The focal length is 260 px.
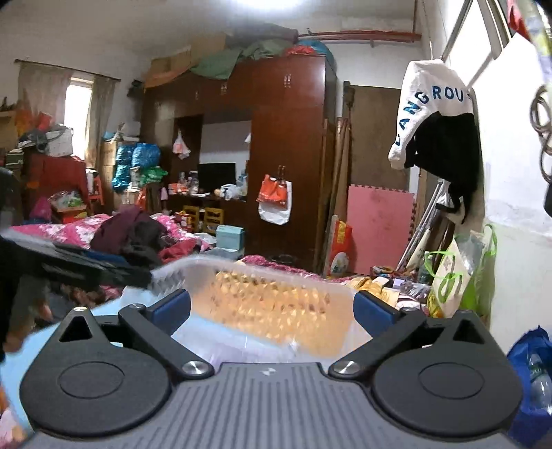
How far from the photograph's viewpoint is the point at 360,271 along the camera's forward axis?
2.665 meters

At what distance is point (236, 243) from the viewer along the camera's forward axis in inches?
103.77

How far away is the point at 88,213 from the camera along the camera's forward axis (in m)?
2.523

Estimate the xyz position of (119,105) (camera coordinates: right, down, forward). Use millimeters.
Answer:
(-2350, -1904, 3058)

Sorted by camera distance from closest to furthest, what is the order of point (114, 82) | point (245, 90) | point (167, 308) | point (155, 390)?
point (155, 390)
point (167, 308)
point (245, 90)
point (114, 82)

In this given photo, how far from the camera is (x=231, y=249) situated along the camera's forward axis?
8.509 ft

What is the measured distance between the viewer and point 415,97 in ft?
3.058

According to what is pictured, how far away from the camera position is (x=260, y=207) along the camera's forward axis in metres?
2.590

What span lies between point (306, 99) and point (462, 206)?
1806 mm

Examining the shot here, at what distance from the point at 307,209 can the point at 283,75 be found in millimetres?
1407

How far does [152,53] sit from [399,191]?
416.6cm

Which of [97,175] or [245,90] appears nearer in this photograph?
[245,90]

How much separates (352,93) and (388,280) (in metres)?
2.172

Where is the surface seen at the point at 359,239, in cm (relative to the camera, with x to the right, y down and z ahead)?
(90.9, 8.7, 264.4)

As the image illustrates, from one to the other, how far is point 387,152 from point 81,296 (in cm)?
285.6

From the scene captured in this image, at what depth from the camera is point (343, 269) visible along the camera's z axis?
2.580m

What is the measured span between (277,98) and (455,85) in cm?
181.3

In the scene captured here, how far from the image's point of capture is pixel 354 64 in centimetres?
247.4

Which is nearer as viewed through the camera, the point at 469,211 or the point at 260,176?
the point at 469,211

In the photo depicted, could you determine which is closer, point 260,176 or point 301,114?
point 301,114

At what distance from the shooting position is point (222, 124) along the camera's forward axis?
10.387ft

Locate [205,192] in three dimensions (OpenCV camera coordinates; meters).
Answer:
(-0.840, -0.480, 3.067)

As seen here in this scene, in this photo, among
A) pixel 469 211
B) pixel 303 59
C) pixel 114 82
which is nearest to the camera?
pixel 469 211
